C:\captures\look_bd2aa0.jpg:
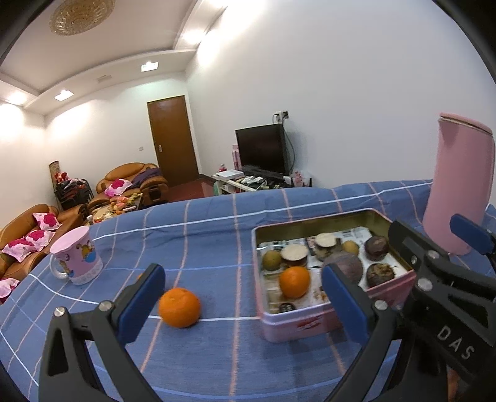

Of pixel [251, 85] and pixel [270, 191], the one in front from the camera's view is pixel [270, 191].
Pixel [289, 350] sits 135 millimetres from the camera.
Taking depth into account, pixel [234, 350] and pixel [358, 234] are 250 millimetres apart.
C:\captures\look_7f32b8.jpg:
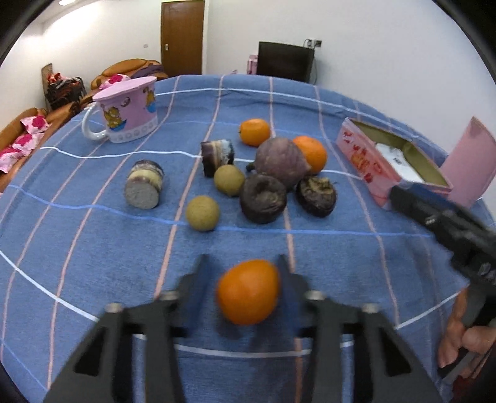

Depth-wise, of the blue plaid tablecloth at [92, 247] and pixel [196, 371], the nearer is pixel [196, 371].
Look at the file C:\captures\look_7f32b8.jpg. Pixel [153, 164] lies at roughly 151 millimetres from the camera.
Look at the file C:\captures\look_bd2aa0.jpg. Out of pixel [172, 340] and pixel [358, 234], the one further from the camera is pixel [358, 234].
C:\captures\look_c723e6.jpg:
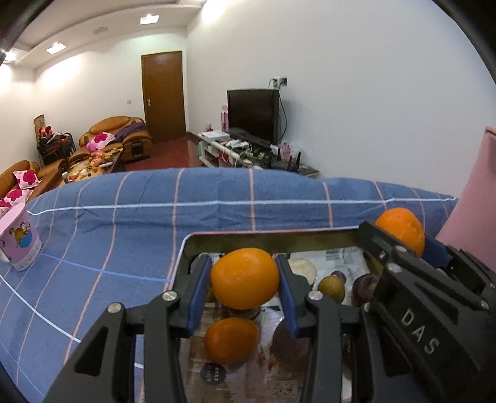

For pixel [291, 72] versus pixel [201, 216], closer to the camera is pixel [201, 216].
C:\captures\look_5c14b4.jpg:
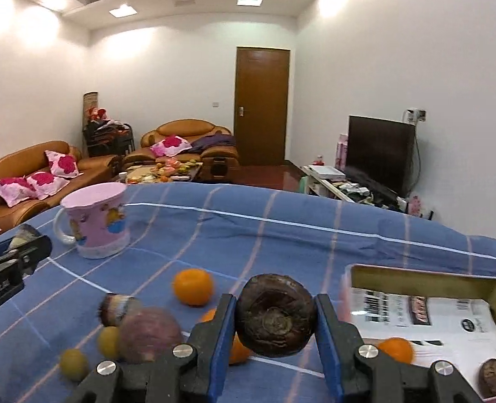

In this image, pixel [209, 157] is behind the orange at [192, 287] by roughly 3052 millimetres.
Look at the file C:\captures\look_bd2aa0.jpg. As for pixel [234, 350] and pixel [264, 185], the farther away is pixel [264, 185].
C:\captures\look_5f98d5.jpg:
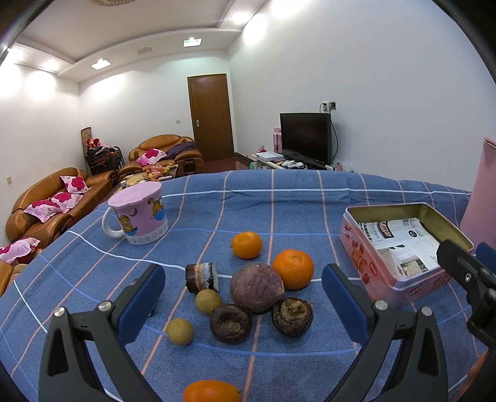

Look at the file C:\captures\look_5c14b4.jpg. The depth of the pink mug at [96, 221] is 298 millimetres.
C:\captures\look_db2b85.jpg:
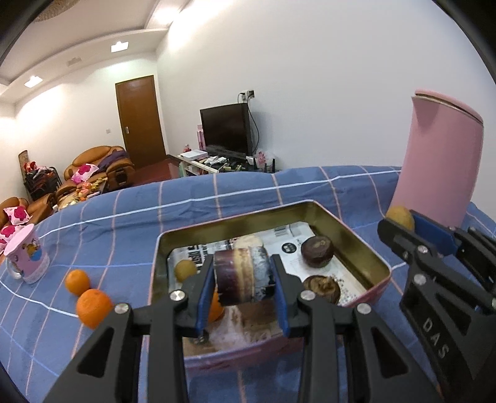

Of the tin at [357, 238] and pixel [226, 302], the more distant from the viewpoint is the tin at [357, 238].
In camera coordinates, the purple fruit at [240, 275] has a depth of 93 millimetres.
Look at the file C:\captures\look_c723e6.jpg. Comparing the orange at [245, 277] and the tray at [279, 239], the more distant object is the tray.
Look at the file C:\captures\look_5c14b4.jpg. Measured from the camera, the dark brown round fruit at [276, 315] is 99 millimetres away.
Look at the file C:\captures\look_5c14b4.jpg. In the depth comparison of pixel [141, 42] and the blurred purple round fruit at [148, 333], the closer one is the blurred purple round fruit at [148, 333].
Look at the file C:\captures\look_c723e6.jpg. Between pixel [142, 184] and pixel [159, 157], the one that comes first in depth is pixel [142, 184].
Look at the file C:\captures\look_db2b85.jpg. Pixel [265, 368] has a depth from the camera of 111 millimetres.
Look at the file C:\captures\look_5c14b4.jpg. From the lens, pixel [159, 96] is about 3931 millimetres away.
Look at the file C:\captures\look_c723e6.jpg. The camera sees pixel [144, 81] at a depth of 2865 millimetres.
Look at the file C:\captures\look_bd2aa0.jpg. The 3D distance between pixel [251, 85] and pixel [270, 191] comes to 1930 millimetres.
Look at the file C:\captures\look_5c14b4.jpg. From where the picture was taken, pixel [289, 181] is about 3647 millimetres away.
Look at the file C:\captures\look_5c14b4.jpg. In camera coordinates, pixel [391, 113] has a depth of 1633 millimetres.
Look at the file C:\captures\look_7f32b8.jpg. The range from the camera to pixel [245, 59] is 2039 millimetres.
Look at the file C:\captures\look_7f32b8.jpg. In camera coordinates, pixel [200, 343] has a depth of 90 millimetres.
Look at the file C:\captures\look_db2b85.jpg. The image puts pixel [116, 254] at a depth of 239 millimetres.
